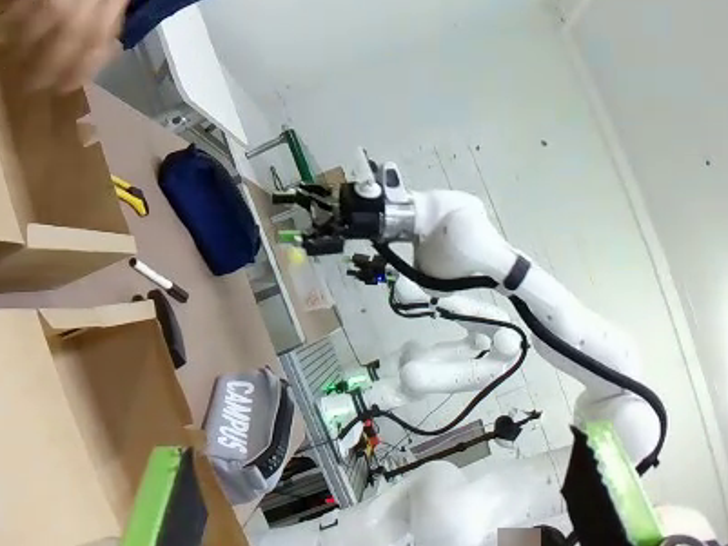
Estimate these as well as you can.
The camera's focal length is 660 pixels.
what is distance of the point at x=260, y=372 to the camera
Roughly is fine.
In this image, the depth of the point at x=260, y=372 is roughly 89 cm.
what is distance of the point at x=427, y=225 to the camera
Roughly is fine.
In this image, the depth of the point at x=427, y=225 is roughly 103 cm.
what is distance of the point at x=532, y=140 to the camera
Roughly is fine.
In this image, the depth of the point at x=532, y=140 is roughly 351 cm.
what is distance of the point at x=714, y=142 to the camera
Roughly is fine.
In this image, the depth of the point at x=714, y=142 is roughly 262 cm.
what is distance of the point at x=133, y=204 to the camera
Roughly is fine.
In this image, the depth of the point at x=133, y=204 is roughly 78 cm.
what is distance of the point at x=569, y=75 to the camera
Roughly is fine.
In this image, the depth of the point at x=569, y=75 is roughly 353 cm.
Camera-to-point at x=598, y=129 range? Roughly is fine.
The depth of the point at x=598, y=129 is 352 cm.
